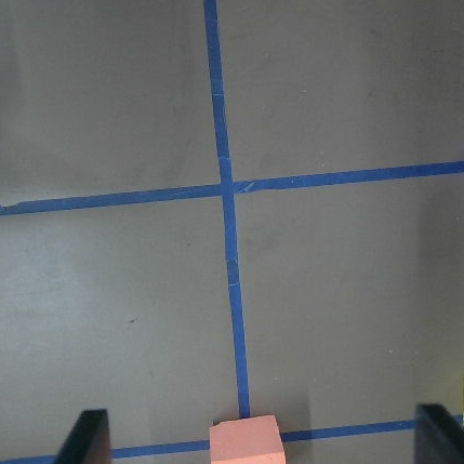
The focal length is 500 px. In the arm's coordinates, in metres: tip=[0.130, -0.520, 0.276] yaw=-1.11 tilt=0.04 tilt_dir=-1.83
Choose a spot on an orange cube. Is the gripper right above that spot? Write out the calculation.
Orange cube: at (247, 452)
Where the gripper would land: (226, 260)
Gap right in the picture: about 0.012 m
Gap up in the picture: about -0.156 m
Picture right, in the arm's axes = (cos(yaw), sin(yaw)) = (cos(-1.11), sin(-1.11)) = (0.445, -0.896)
Picture up, in the arm's axes = (-sin(yaw), cos(yaw)) = (0.896, 0.445)
Move = gap right * picture right + gap up * picture up = 0.012 * (0.445, -0.896) + (-0.156) * (0.896, 0.445) = (-0.134, -0.080) m
New position = tip + move = (0.130, -0.520) + (-0.134, -0.080) = (-0.004, -0.600) m
Length of the move = sqrt((-0.134)^2 + (-0.080)^2) = 0.156 m
Lined up (within 0.02 m)? 0.156 >= 0.02, so no
